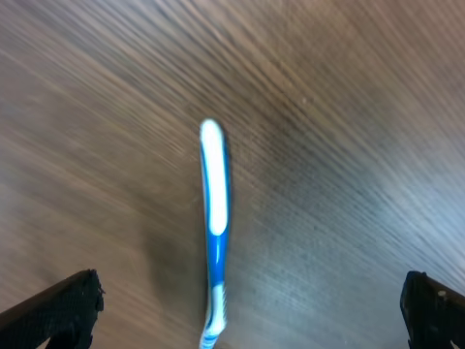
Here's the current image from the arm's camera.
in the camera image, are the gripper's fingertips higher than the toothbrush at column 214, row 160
no
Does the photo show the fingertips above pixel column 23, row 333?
yes
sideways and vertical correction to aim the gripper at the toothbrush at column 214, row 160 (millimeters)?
left: 14 millimeters, up: 21 millimeters
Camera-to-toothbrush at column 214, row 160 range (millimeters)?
approximately 129 millimeters
